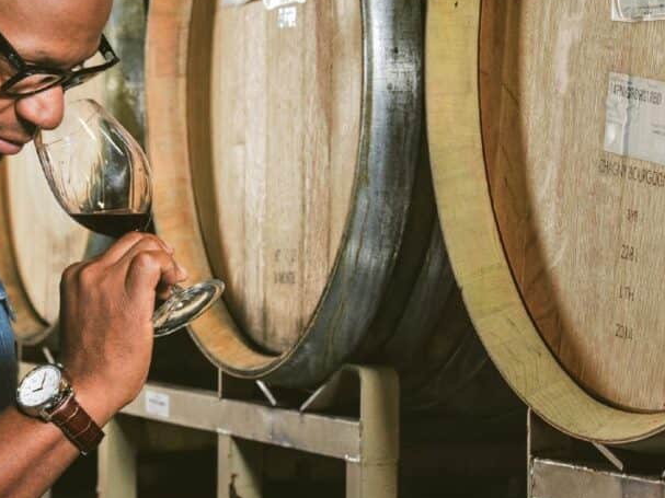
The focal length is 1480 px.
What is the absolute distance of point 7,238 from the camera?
388 centimetres

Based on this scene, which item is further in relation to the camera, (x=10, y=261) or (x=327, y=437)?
(x=10, y=261)

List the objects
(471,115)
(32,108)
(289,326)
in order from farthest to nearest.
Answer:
(289,326) > (471,115) > (32,108)

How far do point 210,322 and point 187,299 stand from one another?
598 mm

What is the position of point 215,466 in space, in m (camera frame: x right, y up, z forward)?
(-0.30, -0.55, 3.76)

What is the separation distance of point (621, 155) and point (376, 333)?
652 millimetres

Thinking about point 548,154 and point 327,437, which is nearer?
point 548,154

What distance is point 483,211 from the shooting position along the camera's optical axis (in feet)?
7.36

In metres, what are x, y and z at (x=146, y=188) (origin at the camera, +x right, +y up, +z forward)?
(-0.29, 0.09, 2.27)

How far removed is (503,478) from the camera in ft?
11.1

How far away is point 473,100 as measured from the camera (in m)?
2.29

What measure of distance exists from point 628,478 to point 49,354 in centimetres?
191

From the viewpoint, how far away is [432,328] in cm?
255

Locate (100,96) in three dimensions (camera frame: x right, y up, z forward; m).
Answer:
(-0.52, 0.34, 3.26)

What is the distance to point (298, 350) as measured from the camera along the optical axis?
2.52m

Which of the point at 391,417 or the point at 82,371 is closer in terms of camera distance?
the point at 82,371

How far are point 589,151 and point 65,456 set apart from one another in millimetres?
844

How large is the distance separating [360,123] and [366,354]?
44 centimetres

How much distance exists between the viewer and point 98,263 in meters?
2.01

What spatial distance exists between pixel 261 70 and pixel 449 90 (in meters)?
0.62

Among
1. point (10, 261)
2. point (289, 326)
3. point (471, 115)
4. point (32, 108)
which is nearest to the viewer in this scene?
point (32, 108)

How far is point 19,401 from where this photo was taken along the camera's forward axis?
1863mm

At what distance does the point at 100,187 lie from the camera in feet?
7.41
